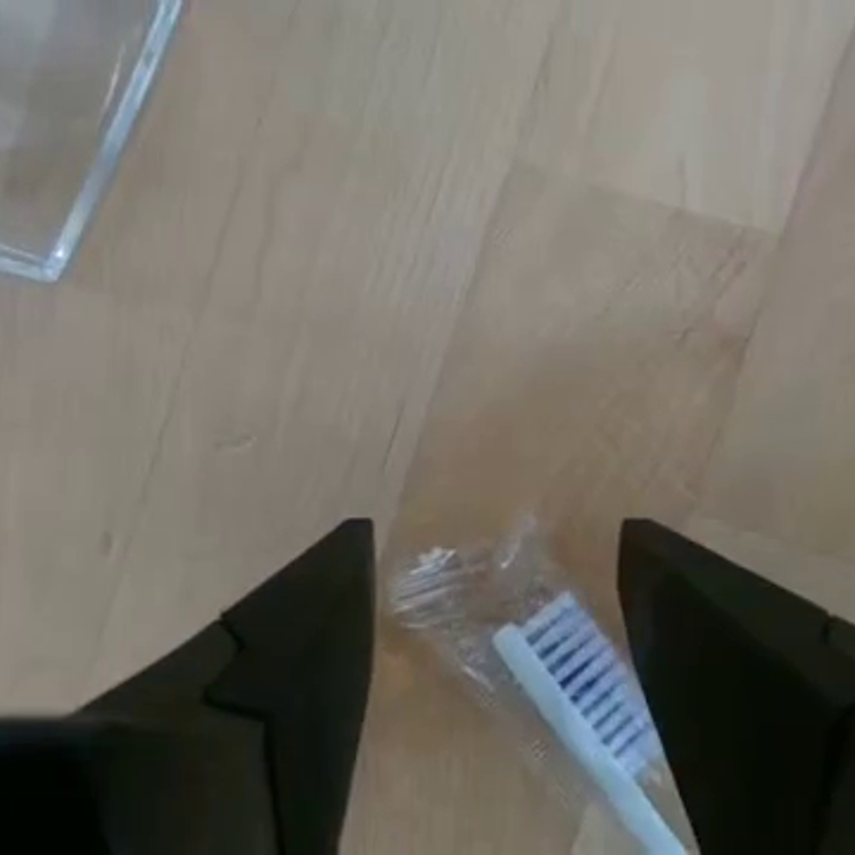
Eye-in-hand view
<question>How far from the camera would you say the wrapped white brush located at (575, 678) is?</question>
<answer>I'd estimate 124 mm.</answer>
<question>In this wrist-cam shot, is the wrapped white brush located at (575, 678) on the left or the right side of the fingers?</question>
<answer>Going by the photo, right.</answer>
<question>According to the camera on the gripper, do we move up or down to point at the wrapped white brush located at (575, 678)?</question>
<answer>Down, in the image.</answer>
